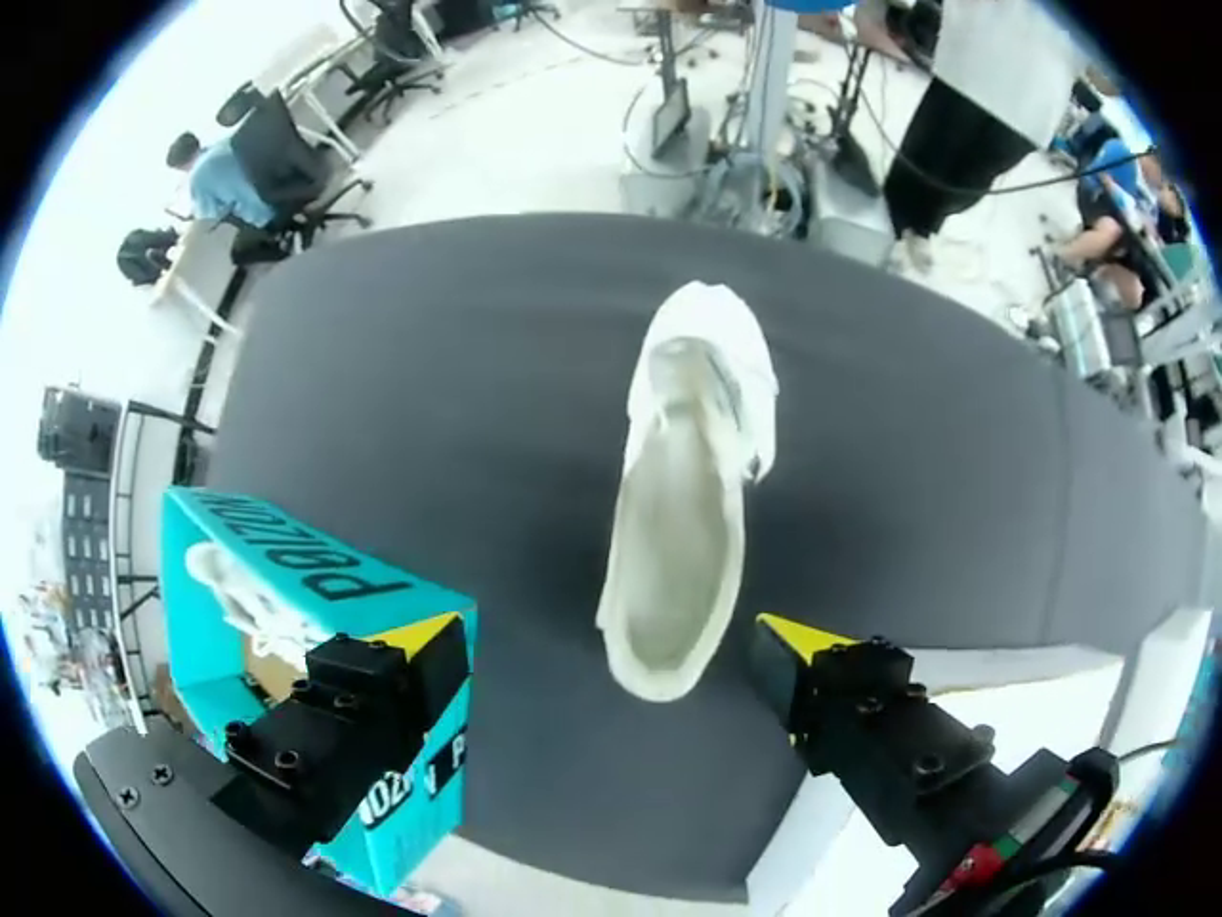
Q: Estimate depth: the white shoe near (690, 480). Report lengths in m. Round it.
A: About 0.21 m from the camera.
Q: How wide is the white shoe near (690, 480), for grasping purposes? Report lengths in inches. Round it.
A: Maybe 3 in.
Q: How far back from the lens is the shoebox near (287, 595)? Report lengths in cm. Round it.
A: Depth: 18 cm.
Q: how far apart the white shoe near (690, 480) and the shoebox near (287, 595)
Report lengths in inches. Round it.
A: Estimated: 10 in.
